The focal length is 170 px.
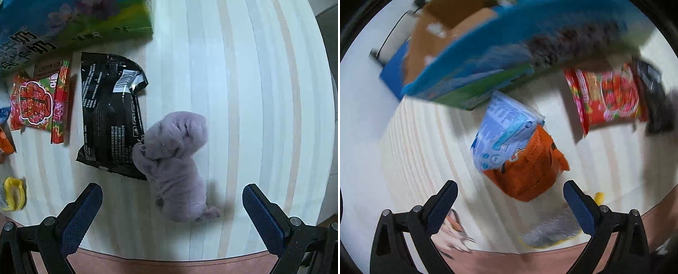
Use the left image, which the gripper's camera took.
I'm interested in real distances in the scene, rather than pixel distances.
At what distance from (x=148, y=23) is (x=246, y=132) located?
0.14 m

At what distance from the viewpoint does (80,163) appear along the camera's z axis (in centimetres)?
16.6

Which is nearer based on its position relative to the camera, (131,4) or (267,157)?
(131,4)

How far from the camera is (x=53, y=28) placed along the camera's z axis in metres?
0.10

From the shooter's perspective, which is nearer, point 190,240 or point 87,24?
point 87,24

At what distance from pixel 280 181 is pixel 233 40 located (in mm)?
165

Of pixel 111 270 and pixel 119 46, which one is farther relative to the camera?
pixel 111 270

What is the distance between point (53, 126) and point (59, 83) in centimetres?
4.4

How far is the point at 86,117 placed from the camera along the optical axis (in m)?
0.14

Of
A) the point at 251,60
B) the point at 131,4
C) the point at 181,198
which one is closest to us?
the point at 131,4

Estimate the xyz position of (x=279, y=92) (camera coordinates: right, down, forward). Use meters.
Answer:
(0.120, -0.048, 0.152)

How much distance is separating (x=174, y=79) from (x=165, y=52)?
31 mm

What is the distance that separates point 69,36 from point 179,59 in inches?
4.41

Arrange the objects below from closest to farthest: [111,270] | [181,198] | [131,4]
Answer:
[131,4], [181,198], [111,270]

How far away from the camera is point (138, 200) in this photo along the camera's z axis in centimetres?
16.8

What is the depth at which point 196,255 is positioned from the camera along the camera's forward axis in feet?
0.56

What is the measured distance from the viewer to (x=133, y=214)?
16.9 centimetres

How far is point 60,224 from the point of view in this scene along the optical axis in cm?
5.6

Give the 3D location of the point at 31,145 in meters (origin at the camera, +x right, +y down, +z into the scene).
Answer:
(-0.181, 0.012, 0.168)

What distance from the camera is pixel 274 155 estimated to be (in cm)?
15.8

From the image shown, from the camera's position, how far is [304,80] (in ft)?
0.49

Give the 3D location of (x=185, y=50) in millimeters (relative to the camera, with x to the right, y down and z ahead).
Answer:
(16, -85, 153)

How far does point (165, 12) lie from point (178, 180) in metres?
0.17
